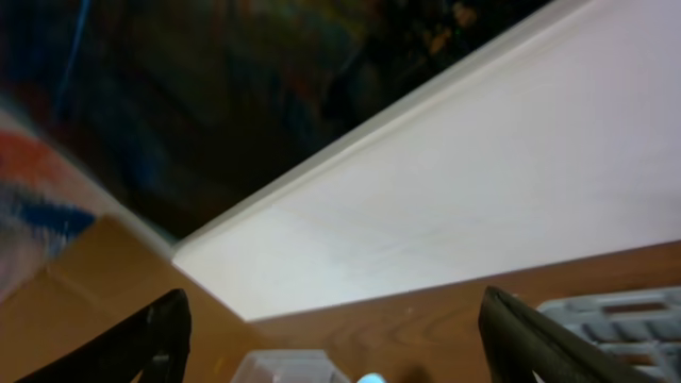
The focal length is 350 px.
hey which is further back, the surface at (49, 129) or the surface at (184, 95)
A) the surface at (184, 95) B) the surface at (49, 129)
A
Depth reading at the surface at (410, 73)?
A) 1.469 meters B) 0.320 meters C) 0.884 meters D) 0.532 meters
A
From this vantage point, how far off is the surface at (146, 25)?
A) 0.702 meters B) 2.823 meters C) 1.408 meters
C
